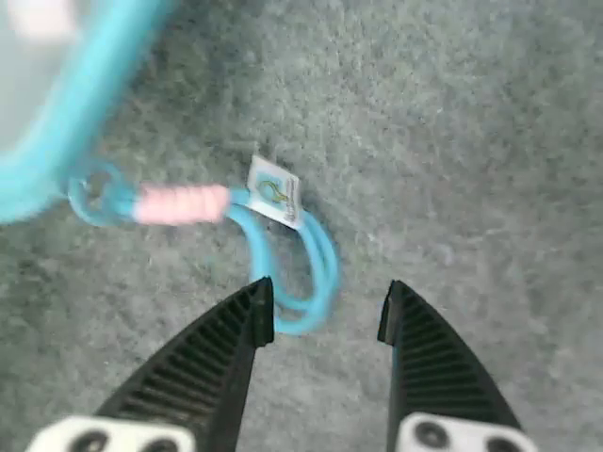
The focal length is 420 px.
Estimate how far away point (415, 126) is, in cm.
20.7
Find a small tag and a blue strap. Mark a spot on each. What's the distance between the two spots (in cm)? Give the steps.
Small tag: pixel (273, 185), depth ≈ 20.8 cm
Blue strap: pixel (323, 284), depth ≈ 21.7 cm
Offset across the image ≈ 5.6 cm
Depth offset = 21.7 - 20.8 = 0.9 cm
Total distance = √(offset across the image² + depth offset²) = √(5.6² + 0.9²) = 5.7 cm
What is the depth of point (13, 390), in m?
0.232
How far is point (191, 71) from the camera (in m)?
0.198
